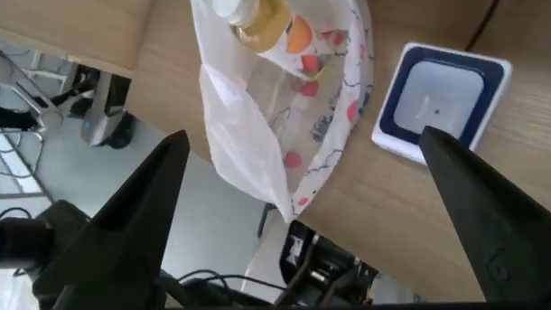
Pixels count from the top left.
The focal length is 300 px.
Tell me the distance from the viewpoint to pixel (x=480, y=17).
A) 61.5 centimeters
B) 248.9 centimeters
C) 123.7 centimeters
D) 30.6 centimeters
D) 30.6 centimeters
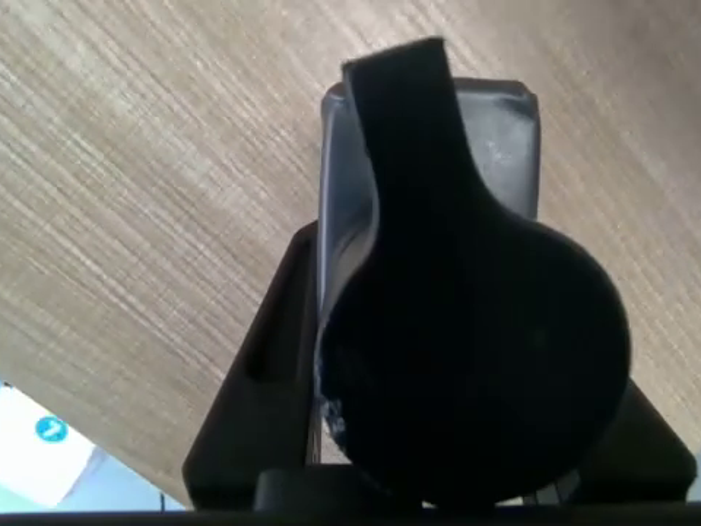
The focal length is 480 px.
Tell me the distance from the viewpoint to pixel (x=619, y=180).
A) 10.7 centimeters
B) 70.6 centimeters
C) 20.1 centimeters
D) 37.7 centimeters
C) 20.1 centimeters
